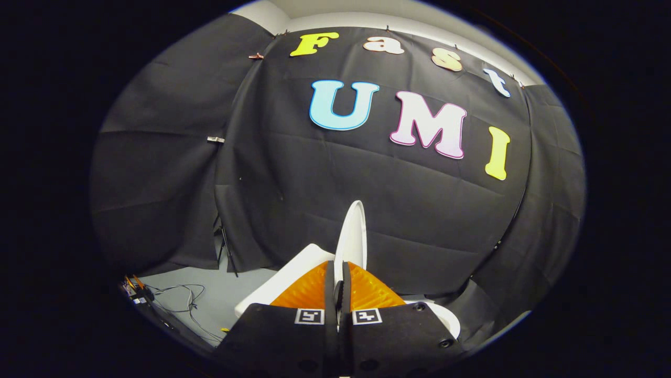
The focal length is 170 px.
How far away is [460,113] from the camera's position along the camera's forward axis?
1.878 ft

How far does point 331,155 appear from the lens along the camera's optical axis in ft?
2.66

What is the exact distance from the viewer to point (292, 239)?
1043mm

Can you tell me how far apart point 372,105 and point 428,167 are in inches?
16.59

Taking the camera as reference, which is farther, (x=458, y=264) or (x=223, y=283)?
(x=223, y=283)

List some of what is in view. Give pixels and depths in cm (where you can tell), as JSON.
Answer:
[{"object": "booth wall", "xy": [419, 210], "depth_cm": 76.3}, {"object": "toilet lid", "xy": [351, 239]}]

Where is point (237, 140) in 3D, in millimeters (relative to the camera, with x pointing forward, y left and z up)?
(875, 650, 377)

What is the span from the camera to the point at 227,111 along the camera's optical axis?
2.398 feet

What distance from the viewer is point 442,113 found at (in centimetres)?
60.5

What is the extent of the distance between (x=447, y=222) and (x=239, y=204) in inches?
52.74

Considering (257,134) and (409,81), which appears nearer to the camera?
(409,81)

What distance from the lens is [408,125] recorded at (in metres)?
0.68

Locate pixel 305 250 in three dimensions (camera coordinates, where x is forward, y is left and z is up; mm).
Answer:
(532, 118, -224)

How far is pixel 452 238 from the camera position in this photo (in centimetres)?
74.2

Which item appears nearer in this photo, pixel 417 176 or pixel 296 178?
pixel 417 176

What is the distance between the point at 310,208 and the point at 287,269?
54.6 cm

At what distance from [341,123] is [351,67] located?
1.276 ft

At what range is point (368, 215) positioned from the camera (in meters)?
0.85
